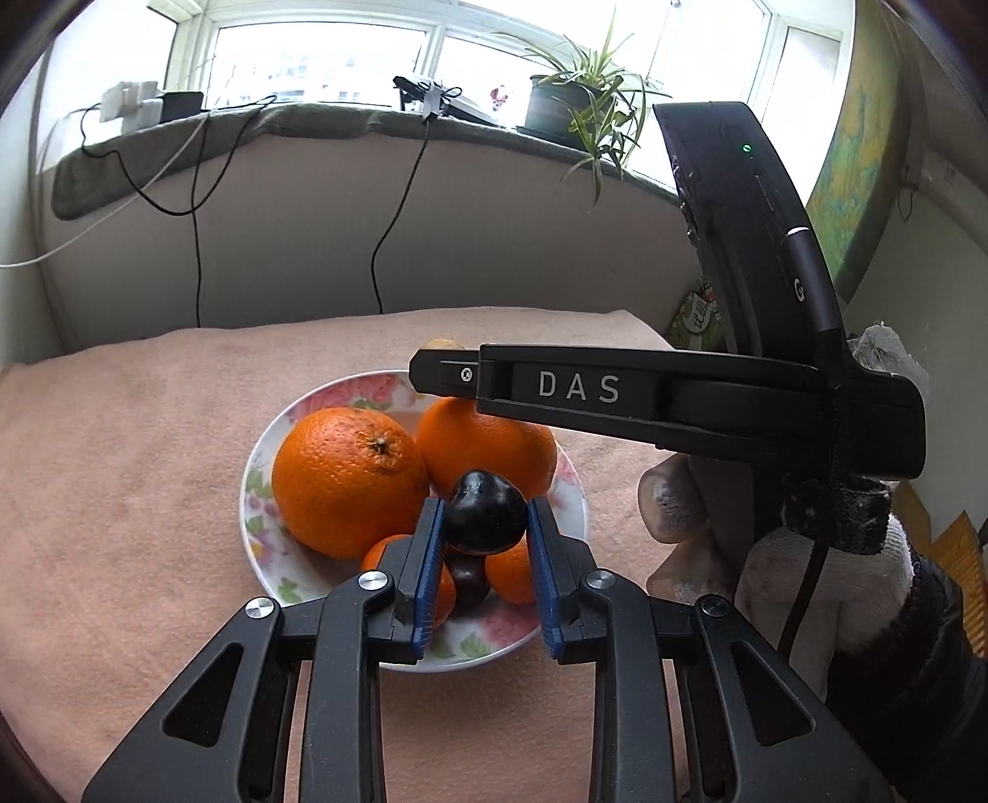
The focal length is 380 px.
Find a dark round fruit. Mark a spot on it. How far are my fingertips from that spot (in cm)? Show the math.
Where the fingertips would meet: at (485, 509), depth ~ 13.1 cm
Dark round fruit: at (485, 519), depth ~ 10.8 cm
Ahead = object depth - fingertip depth = 10.8 - 13.1 = -2.3 cm
Right of the fingertips ~ 0.0 cm
Down from the fingertips ~ -0.3 cm
Straight-line distance = sqrt(ahead**2 + right**2 + down**2) = sqrt((-2.3)**2 + 0.0**2 + (-0.3)**2) = 2.3 cm
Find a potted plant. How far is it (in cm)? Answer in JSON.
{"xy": [591, 107], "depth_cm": 35.8}
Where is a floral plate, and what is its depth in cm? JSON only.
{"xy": [293, 572], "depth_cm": 14.0}
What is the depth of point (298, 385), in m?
0.252
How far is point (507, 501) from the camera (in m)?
0.113
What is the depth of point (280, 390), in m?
0.243
